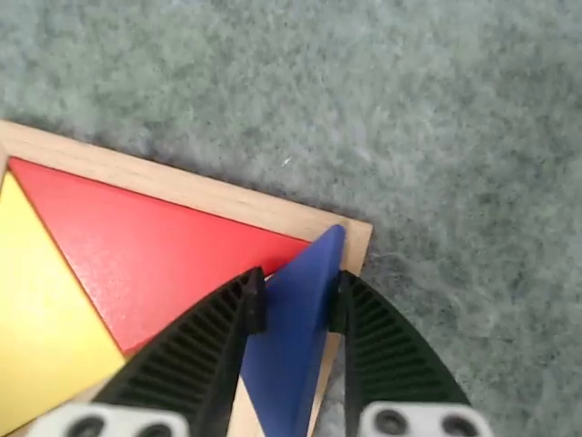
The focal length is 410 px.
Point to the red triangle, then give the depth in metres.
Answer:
(155, 264), 0.124 metres

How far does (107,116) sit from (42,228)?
39 millimetres

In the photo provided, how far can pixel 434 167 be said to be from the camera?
0.13 m

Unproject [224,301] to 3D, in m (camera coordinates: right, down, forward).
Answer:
(-0.020, 0.022, 0.107)

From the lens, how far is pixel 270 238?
4.89 inches

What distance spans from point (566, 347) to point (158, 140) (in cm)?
15.0

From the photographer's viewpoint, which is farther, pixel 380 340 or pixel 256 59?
pixel 256 59

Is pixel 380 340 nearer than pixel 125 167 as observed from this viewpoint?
Yes

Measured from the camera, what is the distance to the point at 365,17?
0.417 ft

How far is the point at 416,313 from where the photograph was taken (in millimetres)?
136

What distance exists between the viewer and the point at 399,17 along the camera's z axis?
127mm

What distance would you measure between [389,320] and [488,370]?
0.194 ft

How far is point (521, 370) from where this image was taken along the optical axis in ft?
0.45

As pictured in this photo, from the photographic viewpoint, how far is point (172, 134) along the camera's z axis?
0.426 feet

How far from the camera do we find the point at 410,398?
0.08 meters

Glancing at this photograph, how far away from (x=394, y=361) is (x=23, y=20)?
0.479ft

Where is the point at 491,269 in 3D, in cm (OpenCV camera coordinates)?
(6.3, 1.6, 13.5)

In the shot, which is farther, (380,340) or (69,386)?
(69,386)
